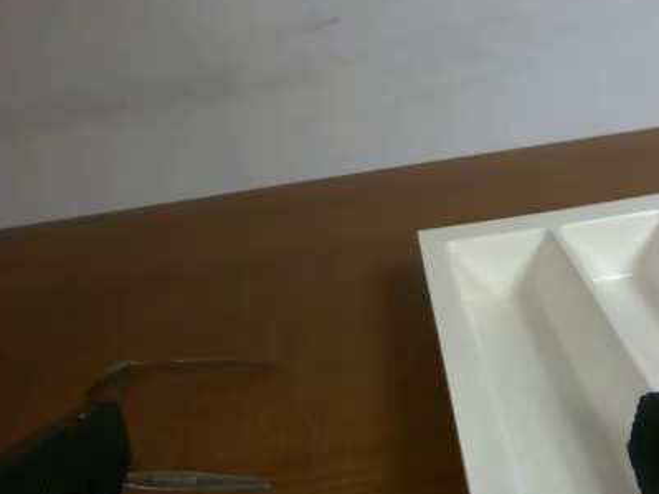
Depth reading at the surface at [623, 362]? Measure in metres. 0.268m
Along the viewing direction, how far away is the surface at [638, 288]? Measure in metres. 0.367m
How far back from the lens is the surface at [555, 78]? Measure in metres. 0.556m
